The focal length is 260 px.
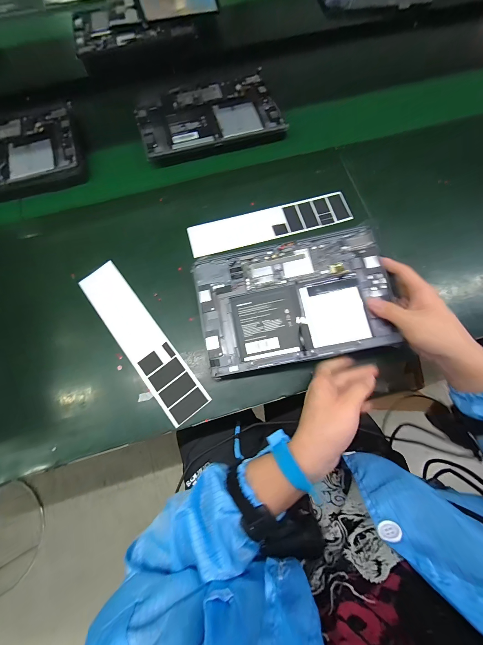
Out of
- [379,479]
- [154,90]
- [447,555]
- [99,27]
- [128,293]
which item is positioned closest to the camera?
[447,555]

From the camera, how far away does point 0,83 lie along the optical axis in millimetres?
799

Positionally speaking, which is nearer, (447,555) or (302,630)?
(302,630)

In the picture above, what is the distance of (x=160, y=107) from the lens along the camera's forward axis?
478 millimetres

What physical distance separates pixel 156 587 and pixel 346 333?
32.8 cm

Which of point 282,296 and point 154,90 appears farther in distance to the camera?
point 154,90

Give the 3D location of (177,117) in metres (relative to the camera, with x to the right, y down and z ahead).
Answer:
(-0.118, -0.379, 0.472)

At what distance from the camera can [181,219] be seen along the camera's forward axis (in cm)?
42.7

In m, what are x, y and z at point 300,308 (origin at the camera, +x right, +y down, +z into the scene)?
(0.080, -0.020, 0.349)

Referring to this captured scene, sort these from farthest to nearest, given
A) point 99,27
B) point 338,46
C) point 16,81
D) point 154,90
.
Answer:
point 16,81 > point 338,46 > point 99,27 > point 154,90

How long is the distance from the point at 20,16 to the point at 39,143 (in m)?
0.654

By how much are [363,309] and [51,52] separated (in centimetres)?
124.3

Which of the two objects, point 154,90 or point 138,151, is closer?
point 138,151

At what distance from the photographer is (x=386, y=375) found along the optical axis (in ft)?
3.272

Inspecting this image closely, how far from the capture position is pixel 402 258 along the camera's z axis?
0.532 metres

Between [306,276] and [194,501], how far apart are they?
0.995ft

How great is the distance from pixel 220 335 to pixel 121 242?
229mm

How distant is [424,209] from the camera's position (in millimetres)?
481

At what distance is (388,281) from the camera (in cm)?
34.3

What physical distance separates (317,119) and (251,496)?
991 mm

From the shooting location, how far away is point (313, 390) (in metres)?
0.298

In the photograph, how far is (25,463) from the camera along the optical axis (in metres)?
0.337

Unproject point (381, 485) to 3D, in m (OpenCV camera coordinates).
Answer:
(0.151, 0.175, 0.281)
